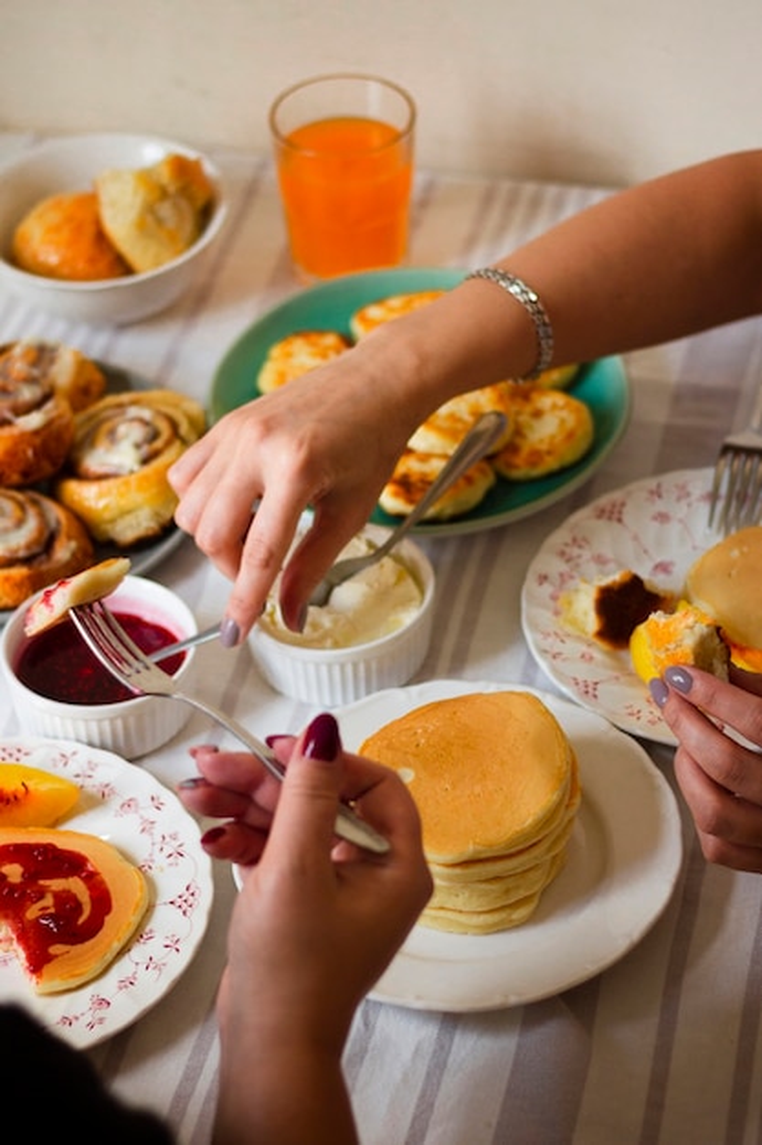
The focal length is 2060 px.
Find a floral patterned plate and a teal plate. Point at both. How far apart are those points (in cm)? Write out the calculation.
Floral patterned plate: pixel (605, 549), depth ≈ 112.1 cm
Teal plate: pixel (408, 280), depth ≈ 130.7 cm
Difference in the image plane ≈ 20.2 cm
Depth difference = 130.7 − 112.1 = 18.6 cm
Distance = √(difference in the image plane² + depth difference²) = √(20.2² + 18.6²) = 27.5 cm
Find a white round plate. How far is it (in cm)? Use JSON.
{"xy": [574, 900], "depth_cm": 94.2}
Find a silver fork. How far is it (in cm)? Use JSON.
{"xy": [169, 688], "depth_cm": 99.8}
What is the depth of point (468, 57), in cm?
139.6
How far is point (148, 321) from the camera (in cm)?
133.9
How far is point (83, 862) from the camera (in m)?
0.952
